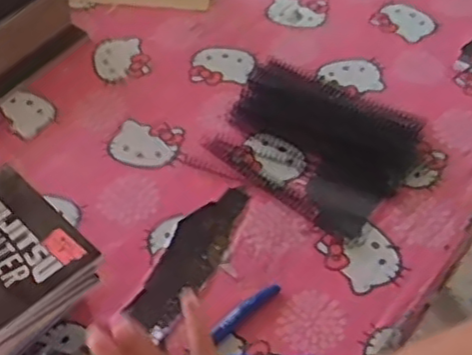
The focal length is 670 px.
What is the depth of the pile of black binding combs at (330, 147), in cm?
76.6
